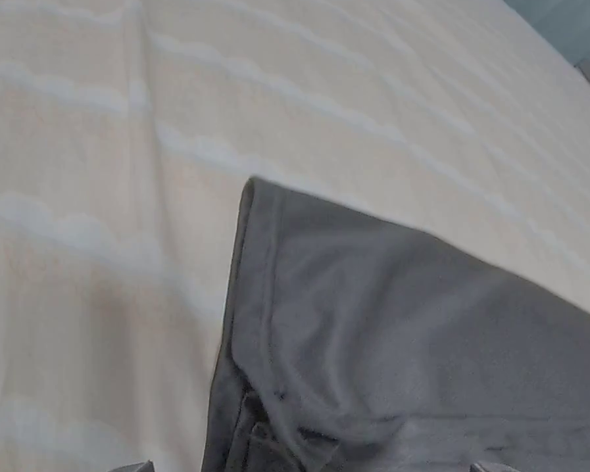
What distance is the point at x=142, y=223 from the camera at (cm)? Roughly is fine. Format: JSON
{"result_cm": 14}
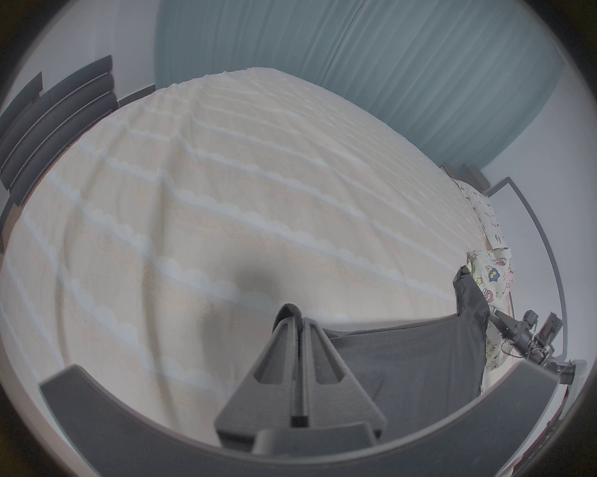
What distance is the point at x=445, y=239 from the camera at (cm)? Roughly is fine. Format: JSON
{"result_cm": 33}
